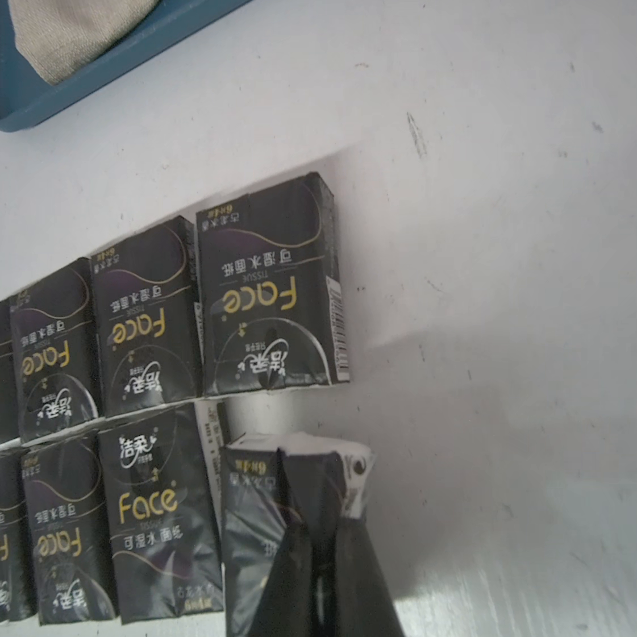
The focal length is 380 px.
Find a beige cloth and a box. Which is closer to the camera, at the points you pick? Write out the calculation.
Beige cloth: pixel (80, 4), depth ≈ 17.4 cm
Box: pixel (270, 267), depth ≈ 11.8 cm
Compare the depths: 11.8 < 17.4
Closer to the camera: box
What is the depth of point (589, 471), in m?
0.10
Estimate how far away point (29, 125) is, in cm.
20.6
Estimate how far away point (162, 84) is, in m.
0.17
